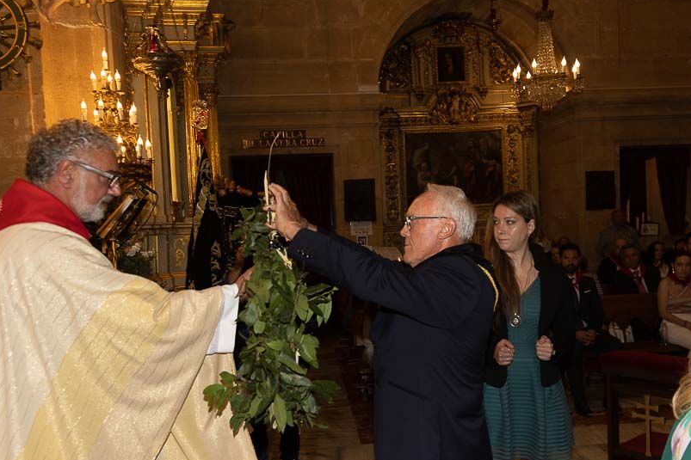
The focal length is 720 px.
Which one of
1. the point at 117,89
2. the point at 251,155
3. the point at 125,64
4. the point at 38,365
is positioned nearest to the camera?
the point at 38,365

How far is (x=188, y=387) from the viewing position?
8.37 ft

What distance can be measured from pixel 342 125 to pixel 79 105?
285 inches

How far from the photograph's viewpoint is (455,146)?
1556cm

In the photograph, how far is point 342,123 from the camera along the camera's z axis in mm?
13554

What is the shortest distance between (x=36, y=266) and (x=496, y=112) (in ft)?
46.4

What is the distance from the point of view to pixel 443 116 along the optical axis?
50.8 ft

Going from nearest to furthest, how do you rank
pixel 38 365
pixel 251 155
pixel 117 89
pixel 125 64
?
1. pixel 38 365
2. pixel 117 89
3. pixel 125 64
4. pixel 251 155

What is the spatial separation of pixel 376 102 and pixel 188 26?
17.9 feet

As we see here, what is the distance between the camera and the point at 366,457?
539 centimetres

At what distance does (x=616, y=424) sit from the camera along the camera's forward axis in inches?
184

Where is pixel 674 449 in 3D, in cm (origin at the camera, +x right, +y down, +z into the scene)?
(82, 55, 173)

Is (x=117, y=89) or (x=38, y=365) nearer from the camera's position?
(x=38, y=365)

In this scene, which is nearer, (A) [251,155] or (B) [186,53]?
(B) [186,53]

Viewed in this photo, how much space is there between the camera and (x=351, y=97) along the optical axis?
532 inches

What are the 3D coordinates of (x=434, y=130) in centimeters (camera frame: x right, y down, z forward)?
(193, -217, 1554)

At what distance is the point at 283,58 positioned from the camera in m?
13.5

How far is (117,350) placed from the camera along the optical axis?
243 cm

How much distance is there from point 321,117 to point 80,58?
7.11 metres

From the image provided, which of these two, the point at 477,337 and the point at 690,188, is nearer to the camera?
the point at 477,337

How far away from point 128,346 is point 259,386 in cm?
46

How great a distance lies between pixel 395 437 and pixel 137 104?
6.58 m

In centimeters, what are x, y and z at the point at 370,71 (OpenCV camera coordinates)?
(48, -298, 1361)
